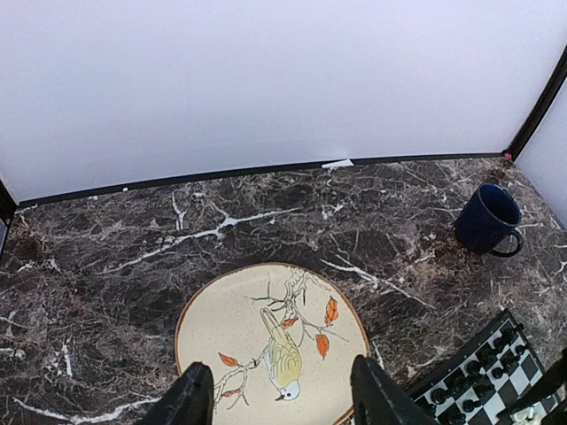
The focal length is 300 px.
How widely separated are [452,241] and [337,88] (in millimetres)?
302

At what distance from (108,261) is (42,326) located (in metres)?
0.12

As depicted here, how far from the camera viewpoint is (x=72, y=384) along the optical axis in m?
0.24

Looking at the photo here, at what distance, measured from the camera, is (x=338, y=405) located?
0.831 feet

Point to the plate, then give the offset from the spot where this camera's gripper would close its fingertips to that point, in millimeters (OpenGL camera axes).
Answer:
(282,400), offset (4, -131, -170)

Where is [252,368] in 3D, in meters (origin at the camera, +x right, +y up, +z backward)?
(-0.024, -0.157, -0.281)

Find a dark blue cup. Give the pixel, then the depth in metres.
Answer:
(488, 220), 0.370 metres

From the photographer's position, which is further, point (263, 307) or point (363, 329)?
point (263, 307)

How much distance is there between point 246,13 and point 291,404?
431 millimetres

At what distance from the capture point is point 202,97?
381 millimetres

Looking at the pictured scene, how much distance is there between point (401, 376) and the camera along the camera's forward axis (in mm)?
294

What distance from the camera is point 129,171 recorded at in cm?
43.5

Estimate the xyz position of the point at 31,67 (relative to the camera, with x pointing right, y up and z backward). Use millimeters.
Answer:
(-300, 179, -259)

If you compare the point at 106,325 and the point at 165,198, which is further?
the point at 165,198

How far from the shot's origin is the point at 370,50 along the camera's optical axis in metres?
0.39

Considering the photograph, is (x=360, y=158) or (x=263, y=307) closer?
(x=263, y=307)

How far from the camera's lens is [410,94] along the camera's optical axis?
466mm

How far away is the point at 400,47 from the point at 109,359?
566mm

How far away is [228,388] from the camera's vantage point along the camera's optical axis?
0.26 meters
